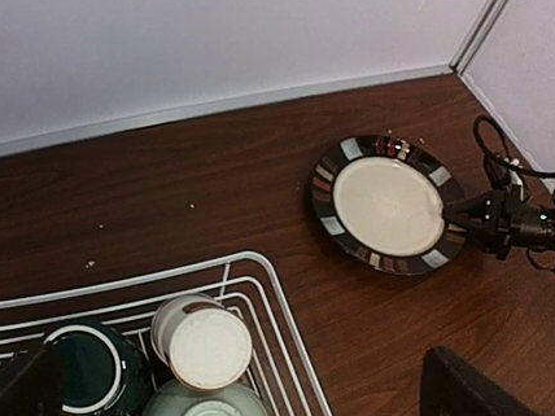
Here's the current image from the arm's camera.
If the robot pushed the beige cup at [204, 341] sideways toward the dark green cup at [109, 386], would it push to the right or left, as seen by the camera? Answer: Left
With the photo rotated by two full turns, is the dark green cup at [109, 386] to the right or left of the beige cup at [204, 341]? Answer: Left
